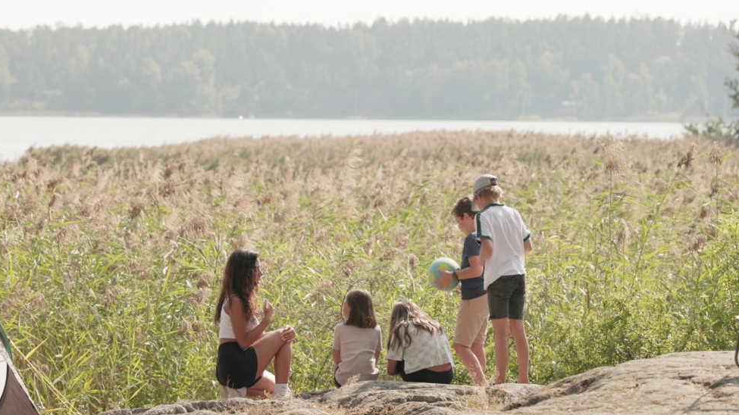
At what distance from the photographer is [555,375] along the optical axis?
597 inches

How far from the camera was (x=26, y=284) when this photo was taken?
16970 mm

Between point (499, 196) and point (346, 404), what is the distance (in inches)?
98.8

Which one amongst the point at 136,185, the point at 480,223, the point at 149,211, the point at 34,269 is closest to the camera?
the point at 480,223

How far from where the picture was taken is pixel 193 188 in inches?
883

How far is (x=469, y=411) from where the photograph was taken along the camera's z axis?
34.2 feet

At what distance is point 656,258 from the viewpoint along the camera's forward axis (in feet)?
67.5

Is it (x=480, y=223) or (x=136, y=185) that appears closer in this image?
(x=480, y=223)

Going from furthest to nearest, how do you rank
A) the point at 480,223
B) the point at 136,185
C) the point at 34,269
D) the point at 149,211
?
the point at 136,185, the point at 149,211, the point at 34,269, the point at 480,223

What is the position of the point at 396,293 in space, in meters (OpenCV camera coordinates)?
(0.23, 0.72, 17.51)

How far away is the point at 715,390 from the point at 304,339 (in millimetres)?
7285

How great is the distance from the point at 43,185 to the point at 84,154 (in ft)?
43.2

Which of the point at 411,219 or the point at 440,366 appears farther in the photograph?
the point at 411,219

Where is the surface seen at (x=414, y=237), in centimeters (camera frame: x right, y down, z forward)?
(48, 32, 2205)

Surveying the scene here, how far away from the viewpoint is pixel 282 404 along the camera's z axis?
41.7 ft

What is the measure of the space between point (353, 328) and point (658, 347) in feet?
7.04

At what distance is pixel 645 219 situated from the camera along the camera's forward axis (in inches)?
743

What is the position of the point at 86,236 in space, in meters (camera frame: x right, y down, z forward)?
(-2.52, 0.26, 18.47)

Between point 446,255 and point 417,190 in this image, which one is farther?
point 417,190

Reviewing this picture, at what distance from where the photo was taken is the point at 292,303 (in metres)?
17.3

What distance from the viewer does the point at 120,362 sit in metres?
16.0

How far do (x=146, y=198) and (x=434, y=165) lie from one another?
14904 millimetres

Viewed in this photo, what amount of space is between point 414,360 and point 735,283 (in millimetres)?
2647
